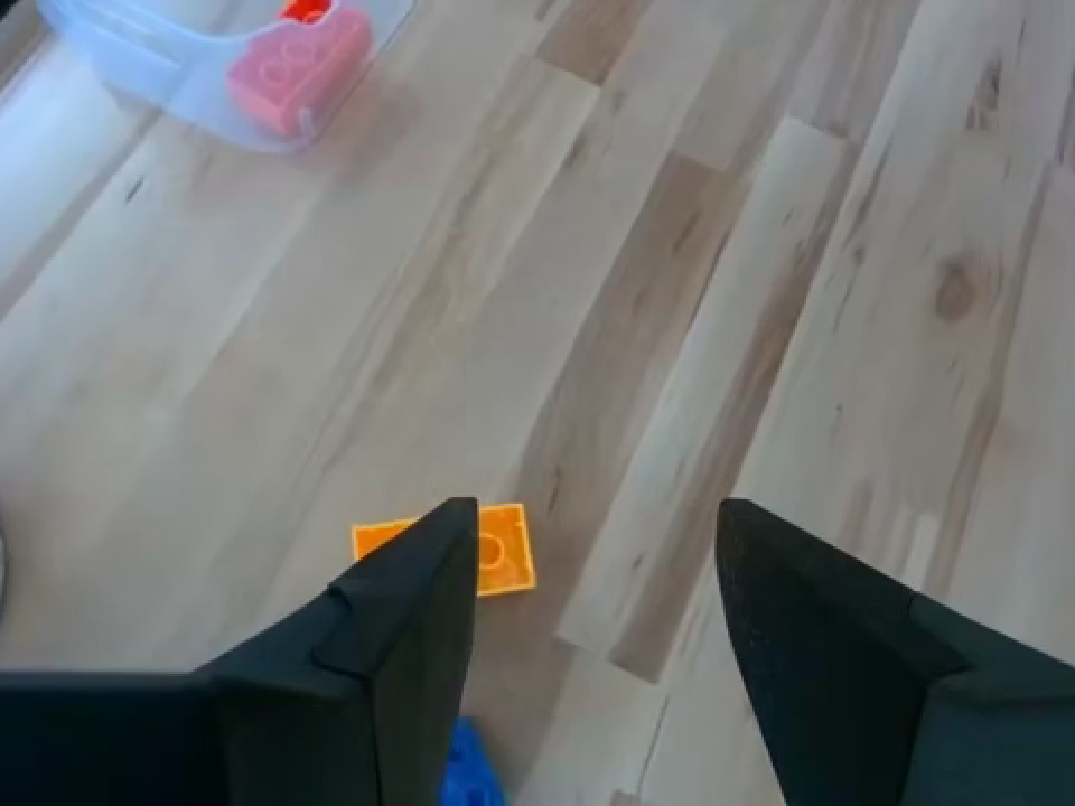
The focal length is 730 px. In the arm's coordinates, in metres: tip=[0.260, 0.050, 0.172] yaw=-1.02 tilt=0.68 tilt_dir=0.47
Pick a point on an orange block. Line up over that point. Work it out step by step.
Orange block: at (505, 549)
Where the gripper would land: (539, 609)
Gap right in the picture ≈ -0.015 m
Gap up in the picture ≈ 0.020 m
Picture right, in the arm's axes = (cos(yaw), sin(yaw)) = (cos(-1.02), sin(-1.02)) = (0.523, -0.852)
Picture up, in the arm's axes = (-sin(yaw), cos(yaw)) = (0.852, 0.523)
Move = gap right · picture right + gap up · picture up = -0.015 · (0.523, -0.852) + 0.020 · (0.852, 0.523) = (0.009, 0.023) m
Target = tip + move = (0.260, 0.050) + (0.009, 0.023) = (0.269, 0.073) m
Distance to move = √(0.009² + 0.023²) = 0.025 m
Lined up already (within 0.02 m)? 0.025 ≥ 0.02, so no
